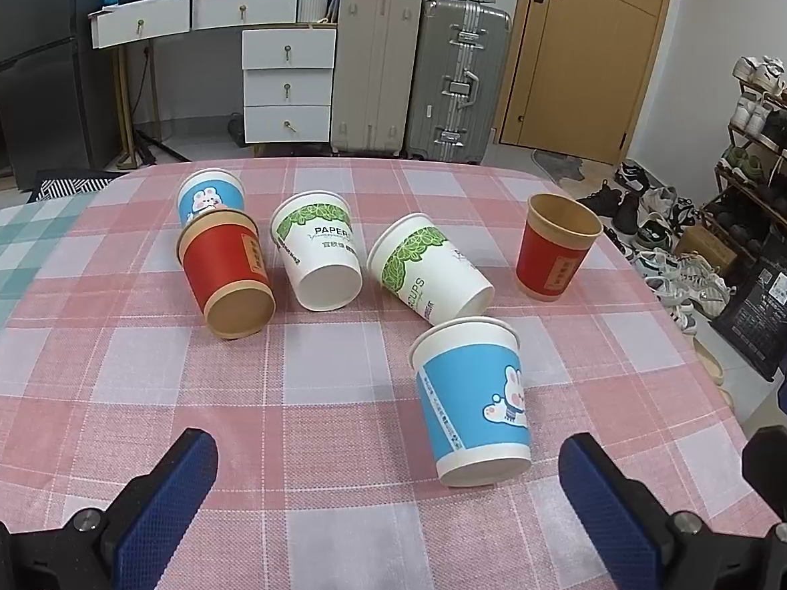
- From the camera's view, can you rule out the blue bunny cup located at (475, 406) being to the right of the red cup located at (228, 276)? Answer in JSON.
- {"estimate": "no"}
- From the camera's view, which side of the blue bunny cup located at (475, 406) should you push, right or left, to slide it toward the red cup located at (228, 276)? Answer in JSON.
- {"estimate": "right"}
